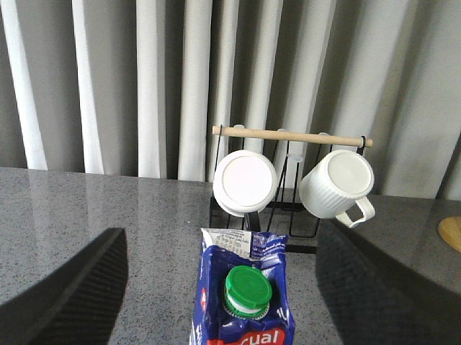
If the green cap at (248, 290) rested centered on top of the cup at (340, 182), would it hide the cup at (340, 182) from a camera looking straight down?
no
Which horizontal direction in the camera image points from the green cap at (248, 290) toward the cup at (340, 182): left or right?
right
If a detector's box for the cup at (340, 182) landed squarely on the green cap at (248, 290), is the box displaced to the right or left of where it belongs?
left
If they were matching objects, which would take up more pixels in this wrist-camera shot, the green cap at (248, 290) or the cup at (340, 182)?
the green cap
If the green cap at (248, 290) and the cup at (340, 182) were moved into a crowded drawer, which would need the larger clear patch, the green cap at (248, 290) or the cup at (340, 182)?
the cup
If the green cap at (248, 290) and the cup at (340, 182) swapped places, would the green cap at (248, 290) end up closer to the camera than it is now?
no
